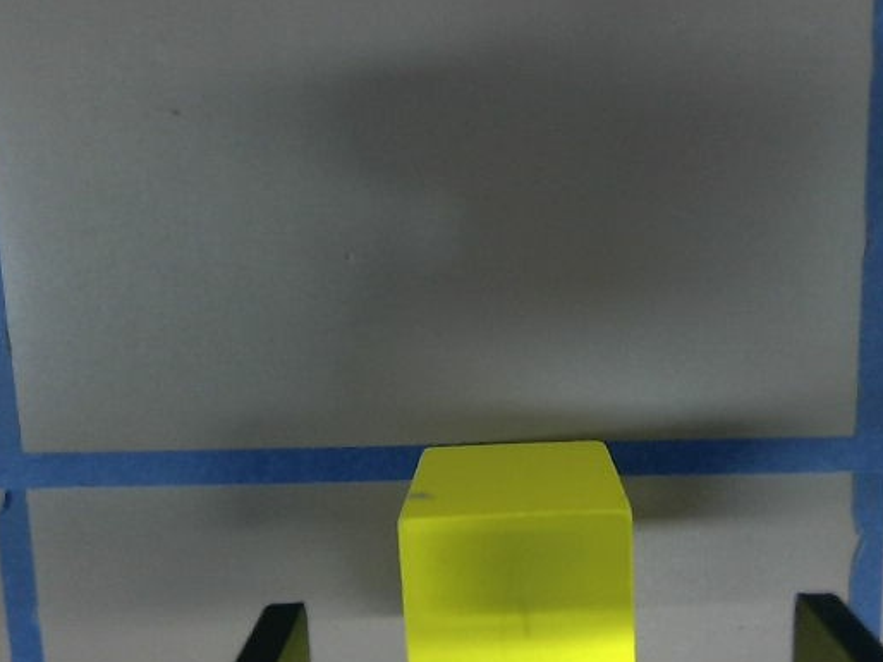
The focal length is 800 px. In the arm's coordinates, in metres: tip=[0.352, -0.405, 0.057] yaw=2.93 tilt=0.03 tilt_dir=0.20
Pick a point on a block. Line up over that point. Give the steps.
Block: pixel (516, 533)
Spot straight below the gripper: (544, 598)
Error right in the image ≈ -0.005 m
Error up in the image ≈ 0.014 m
Image right, in the arm's axes = (cos(yaw), sin(yaw)) = (cos(2.93), sin(2.93)) = (-0.978, 0.210)
Image up, in the arm's axes = (-sin(yaw), cos(yaw)) = (-0.210, -0.978)
Move = error right * image right + error up * image up = -0.005 * (-0.978, 0.210) + 0.014 * (-0.210, -0.978) = (0.002, -0.015) m
New position = tip + move = (0.352, -0.405) + (0.002, -0.015) = (0.354, -0.420) m
Distance to move = sqrt(0.002^2 + (-0.015)^2) = 0.015 m
Lined up before the move (within 0.02 m)? 0.015 < 0.02, so yes
